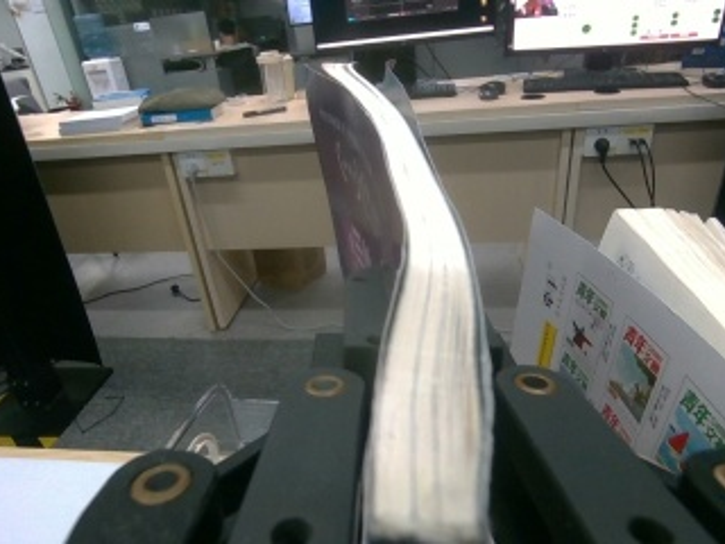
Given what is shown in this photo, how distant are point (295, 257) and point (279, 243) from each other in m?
0.328

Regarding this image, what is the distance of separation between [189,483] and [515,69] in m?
2.023

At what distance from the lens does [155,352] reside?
168.5cm

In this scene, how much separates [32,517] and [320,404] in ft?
1.583

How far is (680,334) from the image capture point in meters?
0.147

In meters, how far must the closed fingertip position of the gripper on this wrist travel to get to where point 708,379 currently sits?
0.094

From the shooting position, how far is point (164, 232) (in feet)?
5.289

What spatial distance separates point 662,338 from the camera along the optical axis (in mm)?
156

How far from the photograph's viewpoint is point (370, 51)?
5.414 ft

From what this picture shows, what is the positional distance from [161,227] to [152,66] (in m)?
3.274

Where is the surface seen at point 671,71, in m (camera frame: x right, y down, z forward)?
(0.947, -0.614, 1.507)

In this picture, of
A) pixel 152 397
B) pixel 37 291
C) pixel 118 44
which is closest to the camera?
pixel 37 291

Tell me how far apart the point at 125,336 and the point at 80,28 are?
3.566 m

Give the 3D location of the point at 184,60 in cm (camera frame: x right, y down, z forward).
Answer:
(-150.0, -178.6, 412.4)

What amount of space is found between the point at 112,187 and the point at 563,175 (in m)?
1.361

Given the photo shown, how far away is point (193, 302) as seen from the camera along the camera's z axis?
6.466 ft

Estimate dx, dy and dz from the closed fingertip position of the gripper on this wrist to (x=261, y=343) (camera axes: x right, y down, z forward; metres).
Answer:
(-0.353, 0.238, 1.574)

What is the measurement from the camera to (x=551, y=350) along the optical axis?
0.229m

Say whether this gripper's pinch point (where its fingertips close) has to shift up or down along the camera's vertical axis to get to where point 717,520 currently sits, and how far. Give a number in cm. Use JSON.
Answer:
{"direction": "down", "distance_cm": 1.9}

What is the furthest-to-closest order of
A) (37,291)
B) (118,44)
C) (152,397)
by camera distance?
(118,44), (152,397), (37,291)

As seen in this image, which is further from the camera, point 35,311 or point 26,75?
point 26,75

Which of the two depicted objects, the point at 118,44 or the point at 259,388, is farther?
the point at 118,44

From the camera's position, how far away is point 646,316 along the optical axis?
0.163 meters

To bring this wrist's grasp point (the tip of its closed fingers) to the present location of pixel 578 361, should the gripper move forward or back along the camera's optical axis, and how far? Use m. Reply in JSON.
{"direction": "forward", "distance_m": 0.095}

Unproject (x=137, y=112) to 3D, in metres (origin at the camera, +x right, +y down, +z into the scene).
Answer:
(-0.717, -0.508, 1.555)

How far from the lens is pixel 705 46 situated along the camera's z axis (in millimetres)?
1476
